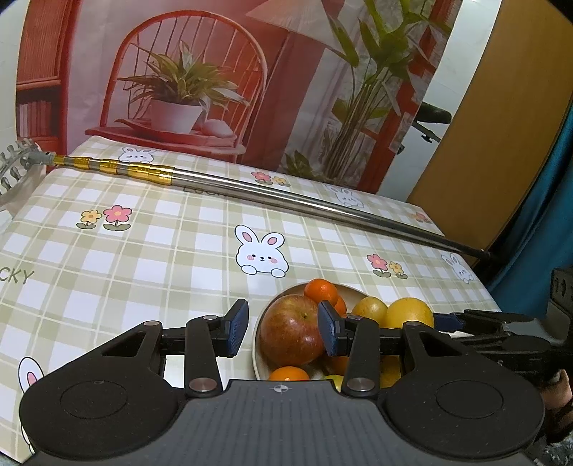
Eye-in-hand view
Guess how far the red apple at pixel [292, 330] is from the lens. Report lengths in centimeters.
21.0 centimeters

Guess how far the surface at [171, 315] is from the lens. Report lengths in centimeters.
24.3 centimeters

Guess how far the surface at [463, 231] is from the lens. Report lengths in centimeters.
68.7 centimeters

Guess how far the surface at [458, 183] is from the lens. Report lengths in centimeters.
66.0 centimeters

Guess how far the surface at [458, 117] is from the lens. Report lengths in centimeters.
59.8 centimeters

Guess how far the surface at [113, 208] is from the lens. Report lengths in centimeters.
32.1 centimeters

